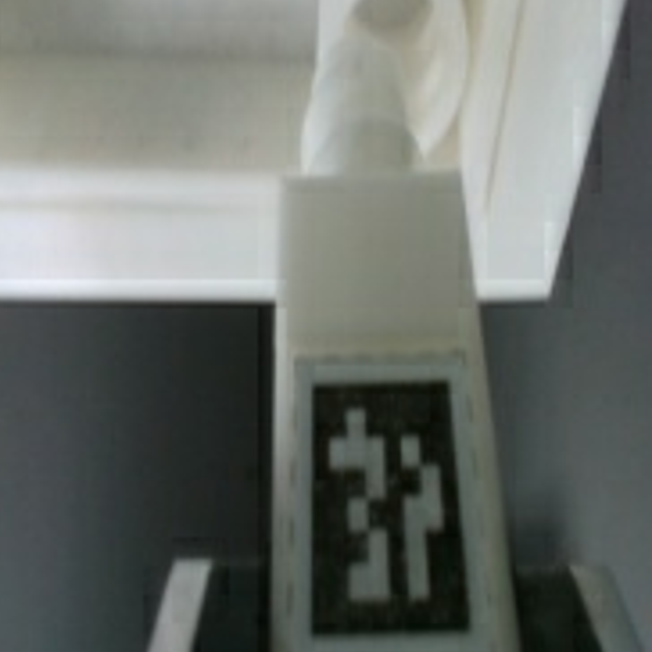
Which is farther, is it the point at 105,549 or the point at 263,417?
the point at 105,549

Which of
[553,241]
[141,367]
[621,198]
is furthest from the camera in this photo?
[141,367]

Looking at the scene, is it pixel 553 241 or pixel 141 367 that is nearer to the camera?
pixel 553 241

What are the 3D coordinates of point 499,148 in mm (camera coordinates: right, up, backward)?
(42, 24, -133)

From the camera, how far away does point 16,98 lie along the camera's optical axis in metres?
0.151

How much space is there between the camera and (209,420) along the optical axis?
24.8cm

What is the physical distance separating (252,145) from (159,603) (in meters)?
0.242

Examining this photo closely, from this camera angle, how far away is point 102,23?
152 millimetres

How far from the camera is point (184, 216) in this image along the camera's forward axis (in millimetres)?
147

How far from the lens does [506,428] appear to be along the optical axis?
245 mm

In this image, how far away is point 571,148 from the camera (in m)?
0.132

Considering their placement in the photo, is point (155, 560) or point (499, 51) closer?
point (499, 51)

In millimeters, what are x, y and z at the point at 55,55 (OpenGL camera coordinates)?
(-73, 41, -156)

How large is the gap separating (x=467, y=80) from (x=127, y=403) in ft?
0.557

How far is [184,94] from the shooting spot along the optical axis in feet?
0.495

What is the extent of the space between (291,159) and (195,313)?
84 millimetres

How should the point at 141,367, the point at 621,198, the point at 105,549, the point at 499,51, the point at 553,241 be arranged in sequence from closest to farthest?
the point at 499,51 < the point at 553,241 < the point at 621,198 < the point at 141,367 < the point at 105,549

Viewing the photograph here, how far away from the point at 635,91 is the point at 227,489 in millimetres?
197

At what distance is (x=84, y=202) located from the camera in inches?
5.75

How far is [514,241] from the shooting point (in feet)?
0.482

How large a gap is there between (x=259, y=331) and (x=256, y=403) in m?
0.029

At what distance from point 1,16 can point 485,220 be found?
5.13 inches

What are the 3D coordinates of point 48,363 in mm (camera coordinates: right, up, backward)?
(-110, -8, -230)
